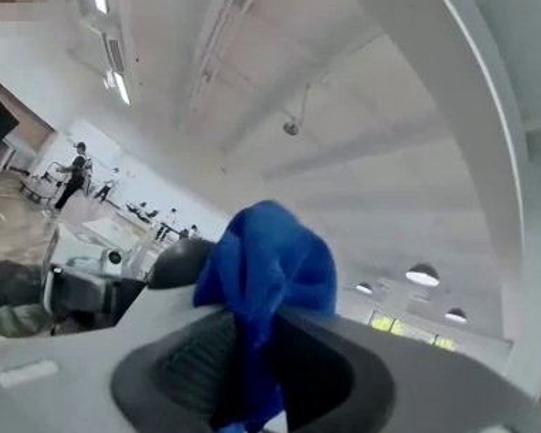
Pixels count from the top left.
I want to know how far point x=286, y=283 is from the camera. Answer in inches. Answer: 4.3 inches
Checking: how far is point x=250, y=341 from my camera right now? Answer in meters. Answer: 0.098 meters
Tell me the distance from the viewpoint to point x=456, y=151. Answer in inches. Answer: 76.2 inches
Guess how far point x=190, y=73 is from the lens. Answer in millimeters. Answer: 2775 millimeters
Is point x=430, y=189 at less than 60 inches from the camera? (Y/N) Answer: N
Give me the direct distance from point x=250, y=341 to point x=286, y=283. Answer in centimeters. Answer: 3.4 centimeters
